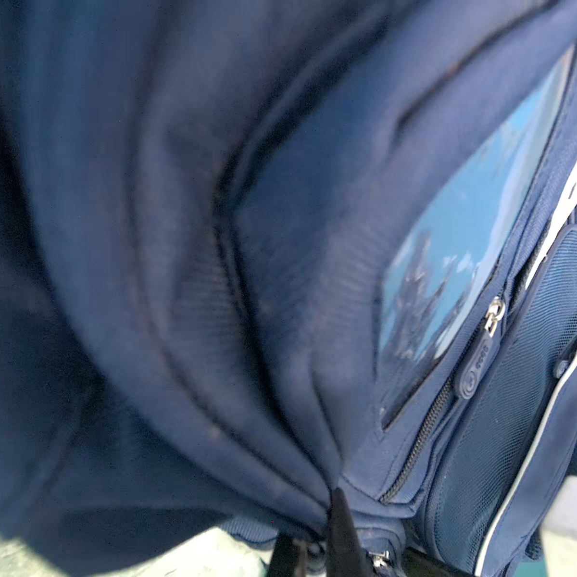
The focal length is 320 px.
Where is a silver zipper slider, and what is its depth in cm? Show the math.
Location: (475, 367)
Edge pixels: (461, 397), (503, 301)
Apparent size = sqrt((503 - 461)^2 + (397 - 301)^2) = 105 px
True size: about 5.0 cm
Distance from the camera = focal length * true size / apparent size = 320 * 5.0 / 105 = 15.2 cm
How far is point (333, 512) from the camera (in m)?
0.08
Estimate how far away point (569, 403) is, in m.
0.24
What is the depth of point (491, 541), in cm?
21.9
